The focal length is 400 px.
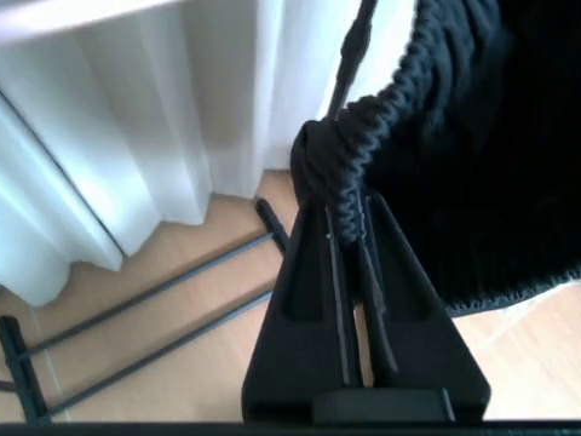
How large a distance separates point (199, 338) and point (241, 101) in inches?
25.96

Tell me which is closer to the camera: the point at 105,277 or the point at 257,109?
the point at 257,109

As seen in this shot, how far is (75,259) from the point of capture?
1158 millimetres

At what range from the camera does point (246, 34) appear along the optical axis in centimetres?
76.8

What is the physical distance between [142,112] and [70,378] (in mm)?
728

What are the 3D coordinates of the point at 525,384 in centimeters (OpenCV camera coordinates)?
(71.6, 50.6, 115.1)

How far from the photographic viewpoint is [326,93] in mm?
1065

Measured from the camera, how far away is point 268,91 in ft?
3.277

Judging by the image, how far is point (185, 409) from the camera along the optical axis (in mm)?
1038

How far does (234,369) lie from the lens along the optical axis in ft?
3.596

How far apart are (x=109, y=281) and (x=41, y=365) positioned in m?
0.263

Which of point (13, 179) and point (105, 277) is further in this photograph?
point (105, 277)

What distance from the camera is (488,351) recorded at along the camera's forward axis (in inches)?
46.84

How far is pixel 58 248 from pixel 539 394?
4.718 ft

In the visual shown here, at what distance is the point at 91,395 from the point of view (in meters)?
1.032

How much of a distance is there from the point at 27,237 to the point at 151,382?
1.559 ft

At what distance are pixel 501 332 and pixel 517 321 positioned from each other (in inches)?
2.95

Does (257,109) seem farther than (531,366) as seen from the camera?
No

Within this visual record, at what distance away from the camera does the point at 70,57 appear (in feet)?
2.217

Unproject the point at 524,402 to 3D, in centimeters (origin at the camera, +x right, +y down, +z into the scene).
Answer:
(69.7, 55.0, 112.5)

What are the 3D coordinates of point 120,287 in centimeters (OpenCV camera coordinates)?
(-49.2, 20.3, 117.0)
